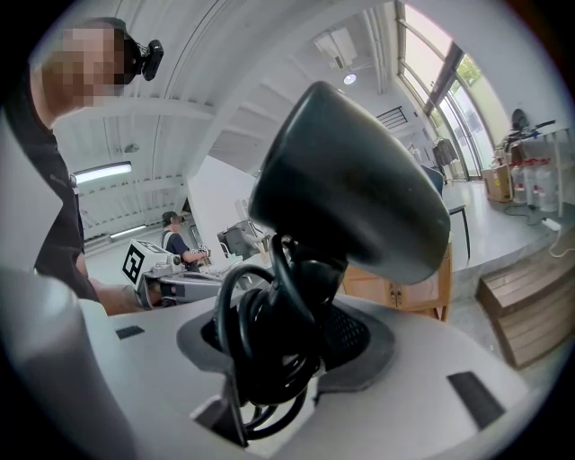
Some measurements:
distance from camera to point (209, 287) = 0.18 m
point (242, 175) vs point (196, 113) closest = point (196, 113)
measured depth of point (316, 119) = 0.05 m
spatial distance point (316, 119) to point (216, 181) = 4.01 m
